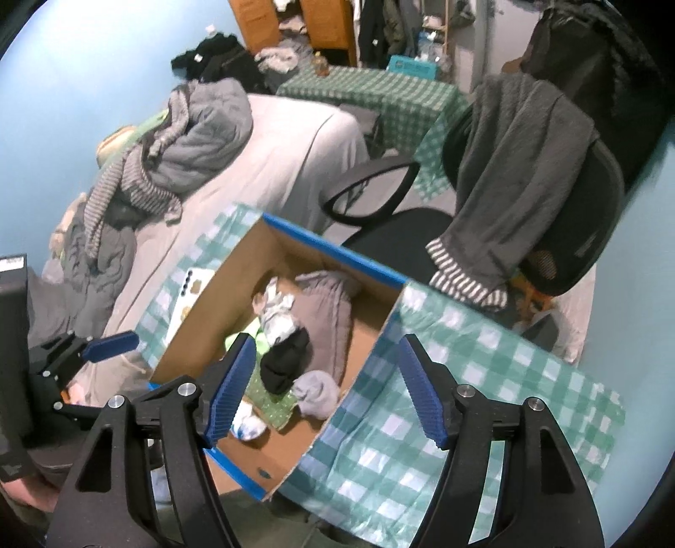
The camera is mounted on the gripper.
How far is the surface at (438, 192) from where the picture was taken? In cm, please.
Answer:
It's about 130.3 centimetres away.
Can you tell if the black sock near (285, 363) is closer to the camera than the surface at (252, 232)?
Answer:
Yep.
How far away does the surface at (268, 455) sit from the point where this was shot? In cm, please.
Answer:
Roughly 31.5 centimetres.
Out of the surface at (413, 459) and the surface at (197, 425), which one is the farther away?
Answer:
That would be the surface at (413, 459).
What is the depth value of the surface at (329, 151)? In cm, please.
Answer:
102.8 centimetres.
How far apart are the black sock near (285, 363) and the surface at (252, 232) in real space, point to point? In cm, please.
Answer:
It's about 18.8 centimetres.
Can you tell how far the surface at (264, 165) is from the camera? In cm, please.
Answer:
94.9 centimetres.
